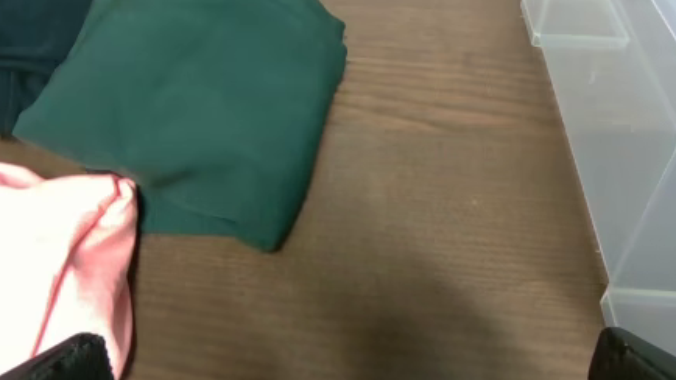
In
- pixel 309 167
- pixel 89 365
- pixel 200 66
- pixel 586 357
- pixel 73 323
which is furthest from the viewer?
pixel 309 167

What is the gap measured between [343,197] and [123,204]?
0.366ft

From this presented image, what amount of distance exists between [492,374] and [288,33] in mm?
205

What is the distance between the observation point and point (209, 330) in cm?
23.0

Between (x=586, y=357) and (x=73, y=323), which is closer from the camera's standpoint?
(x=73, y=323)

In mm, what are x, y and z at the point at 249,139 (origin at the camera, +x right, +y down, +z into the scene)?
(-43, -25, 245)

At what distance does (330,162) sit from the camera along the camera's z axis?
0.294m

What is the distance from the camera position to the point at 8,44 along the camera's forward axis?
32.0 cm

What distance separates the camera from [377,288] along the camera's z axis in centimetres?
24.3

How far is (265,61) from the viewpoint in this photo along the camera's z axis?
269mm

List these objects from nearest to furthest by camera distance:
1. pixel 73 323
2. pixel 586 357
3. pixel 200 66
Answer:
1. pixel 73 323
2. pixel 586 357
3. pixel 200 66

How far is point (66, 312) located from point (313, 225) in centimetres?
12.0

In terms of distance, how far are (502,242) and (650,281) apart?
0.069 metres

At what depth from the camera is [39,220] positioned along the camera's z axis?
0.212 meters

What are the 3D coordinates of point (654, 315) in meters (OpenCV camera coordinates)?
(0.131, 0.052, 0.208)

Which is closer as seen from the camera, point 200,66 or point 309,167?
point 200,66

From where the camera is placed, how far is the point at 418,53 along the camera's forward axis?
14.22 inches

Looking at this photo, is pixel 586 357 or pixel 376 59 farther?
pixel 376 59

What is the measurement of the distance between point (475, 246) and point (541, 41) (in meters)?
0.167

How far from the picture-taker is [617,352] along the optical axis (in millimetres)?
87

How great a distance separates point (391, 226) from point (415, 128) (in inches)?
2.99

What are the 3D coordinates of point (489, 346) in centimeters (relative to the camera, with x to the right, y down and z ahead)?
(6.7, 6.9, 22.4)

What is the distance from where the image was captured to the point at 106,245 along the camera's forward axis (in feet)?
0.744
